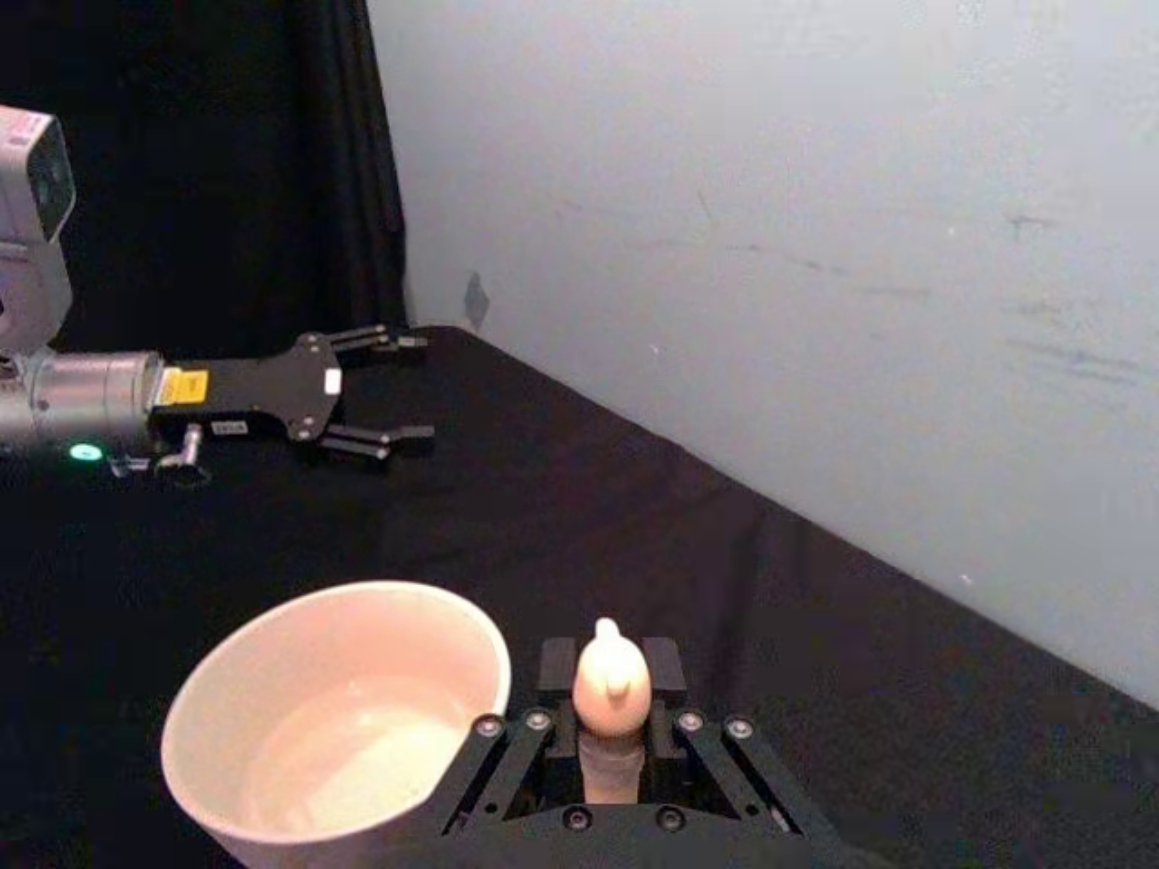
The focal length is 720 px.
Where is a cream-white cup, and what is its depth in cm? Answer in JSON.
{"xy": [328, 714], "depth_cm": 33.2}
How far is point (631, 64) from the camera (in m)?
0.537
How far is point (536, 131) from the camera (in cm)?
66.5
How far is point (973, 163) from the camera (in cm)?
35.5
